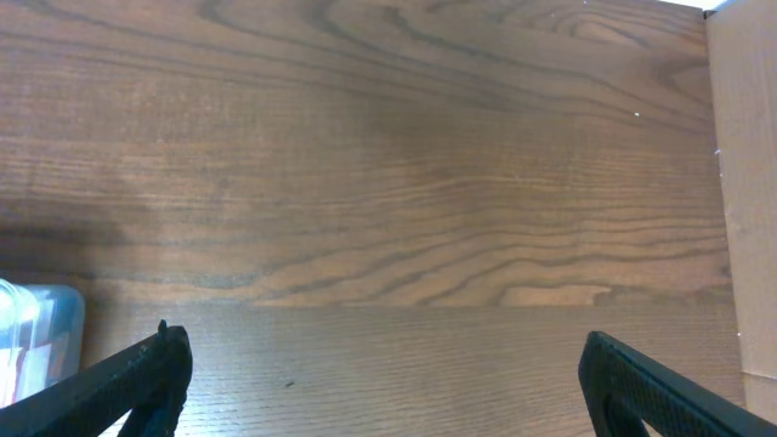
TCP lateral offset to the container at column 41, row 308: left by 215mm
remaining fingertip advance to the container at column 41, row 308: 124mm
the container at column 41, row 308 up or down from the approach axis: down
